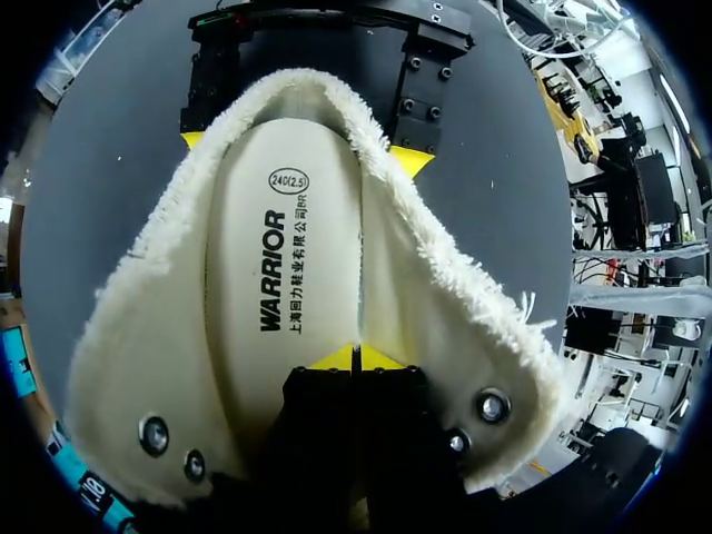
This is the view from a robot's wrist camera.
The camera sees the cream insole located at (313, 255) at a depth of 10.0 cm.
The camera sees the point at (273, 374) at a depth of 8.8 cm.
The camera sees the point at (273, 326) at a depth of 9.2 cm.
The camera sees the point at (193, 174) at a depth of 5.6 cm.
